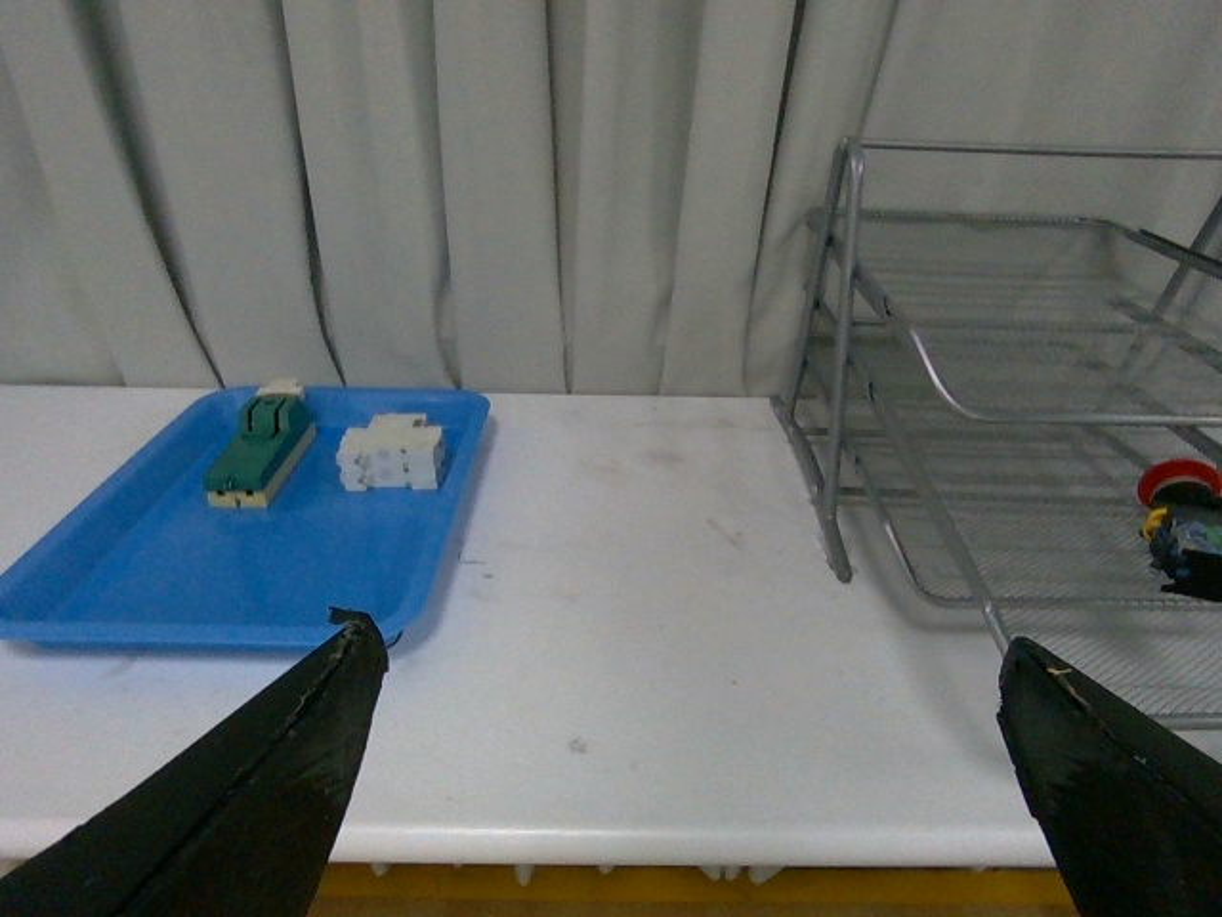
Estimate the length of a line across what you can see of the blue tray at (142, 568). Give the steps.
True span ≈ 27.2 cm
Edge pixels: (68, 514), (456, 520)
Span in pixels = √((456 - 68)² + (520 - 514)²) = 388 px
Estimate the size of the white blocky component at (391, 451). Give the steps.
True span ≈ 8.4 cm
Edge pixels: (336, 453), (443, 450)
Span in pixels = √((443 - 336)² + (453 - 450)²) = 107 px
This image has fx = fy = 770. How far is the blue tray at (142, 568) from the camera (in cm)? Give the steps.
Depth = focal length · true span / span in pixels = 770 · 27.2 / 388 = 54.0 cm
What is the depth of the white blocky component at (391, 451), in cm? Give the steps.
Depth = focal length · true span / span in pixels = 770 · 8.4 / 107 = 60.4 cm
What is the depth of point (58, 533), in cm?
51.2
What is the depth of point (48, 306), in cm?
73.1
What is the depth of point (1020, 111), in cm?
61.3
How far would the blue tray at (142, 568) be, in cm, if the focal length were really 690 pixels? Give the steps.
Depth = focal length · true span / span in pixels = 690 · 27.2 / 388 = 48.4 cm
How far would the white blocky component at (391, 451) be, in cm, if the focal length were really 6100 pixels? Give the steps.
Depth = focal length · true span / span in pixels = 6100 · 8.4 / 107 = 478.9 cm
